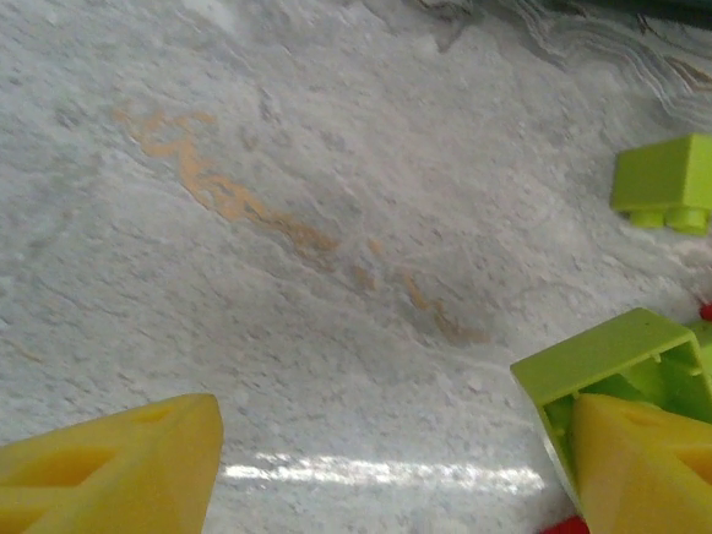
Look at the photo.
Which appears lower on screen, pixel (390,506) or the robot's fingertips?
Pixel (390,506) is lower in the 2D image.
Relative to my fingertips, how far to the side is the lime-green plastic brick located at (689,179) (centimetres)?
I'd say 7.6 centimetres to the right.
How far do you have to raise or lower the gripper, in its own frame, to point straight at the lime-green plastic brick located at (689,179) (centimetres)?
You'd move 3.3 centimetres up.
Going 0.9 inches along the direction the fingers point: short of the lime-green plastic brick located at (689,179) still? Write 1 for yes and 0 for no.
1
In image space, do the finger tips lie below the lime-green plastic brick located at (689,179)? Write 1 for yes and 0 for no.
1.
